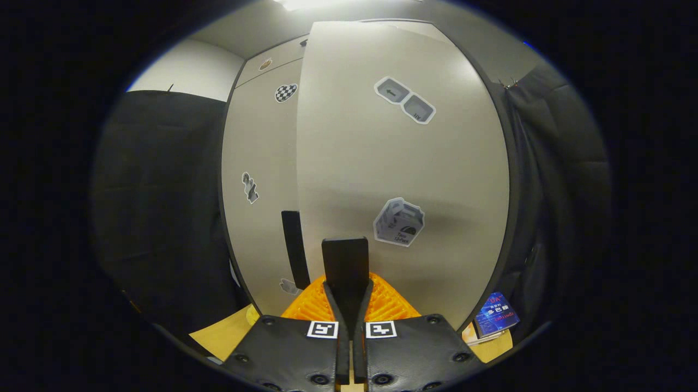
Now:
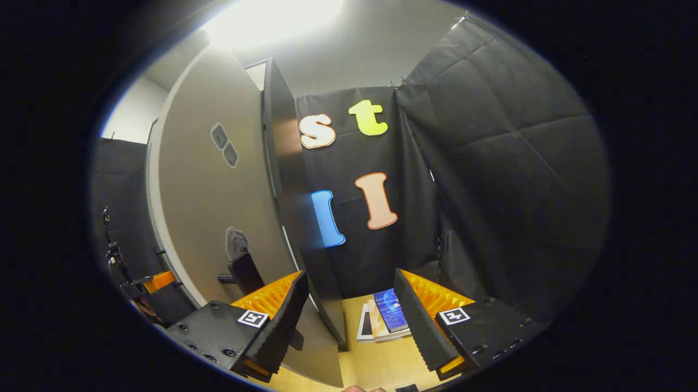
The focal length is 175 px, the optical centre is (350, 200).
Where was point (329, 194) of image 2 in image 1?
hidden
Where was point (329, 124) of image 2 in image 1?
hidden
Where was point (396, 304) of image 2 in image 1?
[489, 311]
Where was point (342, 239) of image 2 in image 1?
hidden
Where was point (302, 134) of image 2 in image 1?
hidden
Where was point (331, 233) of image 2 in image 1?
hidden
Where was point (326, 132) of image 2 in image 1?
hidden
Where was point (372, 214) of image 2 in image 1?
hidden
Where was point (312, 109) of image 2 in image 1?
hidden
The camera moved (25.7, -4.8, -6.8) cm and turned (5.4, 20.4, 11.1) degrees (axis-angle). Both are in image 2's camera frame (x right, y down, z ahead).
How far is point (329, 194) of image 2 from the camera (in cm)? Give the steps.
Same point in image 1: hidden, so can't triangulate
Estimated depth ≈ 80.0 cm
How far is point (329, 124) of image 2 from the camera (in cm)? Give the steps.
Same point in image 1: hidden, so can't triangulate
Estimated depth ≈ 85.4 cm
